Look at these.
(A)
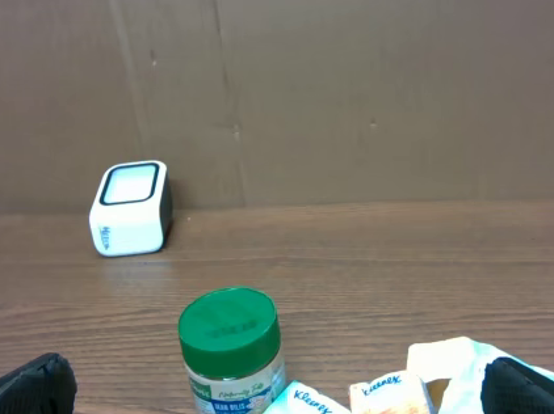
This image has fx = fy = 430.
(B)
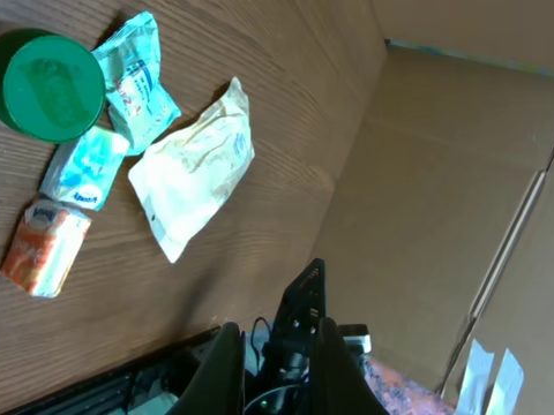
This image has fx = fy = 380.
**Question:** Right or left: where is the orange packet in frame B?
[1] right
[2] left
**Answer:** [2]

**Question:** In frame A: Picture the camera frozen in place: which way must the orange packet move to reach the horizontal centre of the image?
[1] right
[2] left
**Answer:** [2]

